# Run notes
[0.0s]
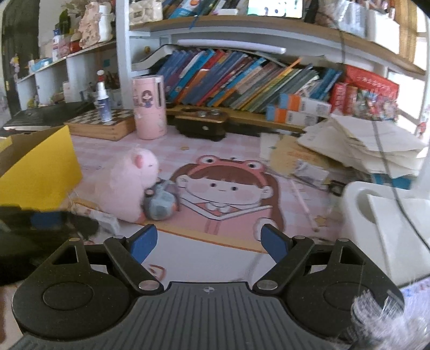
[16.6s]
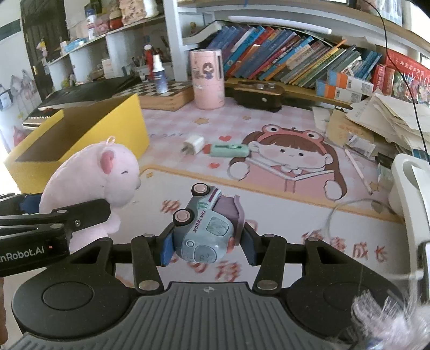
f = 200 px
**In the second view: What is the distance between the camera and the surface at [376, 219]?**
Estimated at 22.0cm.

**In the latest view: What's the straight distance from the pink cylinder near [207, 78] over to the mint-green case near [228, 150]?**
I'd say 23.6cm.

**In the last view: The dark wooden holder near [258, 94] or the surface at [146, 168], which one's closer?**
The closer one is the surface at [146, 168].

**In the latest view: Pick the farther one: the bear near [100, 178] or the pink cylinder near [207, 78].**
I'd go with the pink cylinder.

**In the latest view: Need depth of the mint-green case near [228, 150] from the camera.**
It's about 35.3cm away.

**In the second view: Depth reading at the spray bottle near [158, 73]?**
Roughly 49.8cm from the viewpoint.

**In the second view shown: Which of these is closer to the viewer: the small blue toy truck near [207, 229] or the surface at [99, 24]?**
The small blue toy truck near [207, 229] is in front.

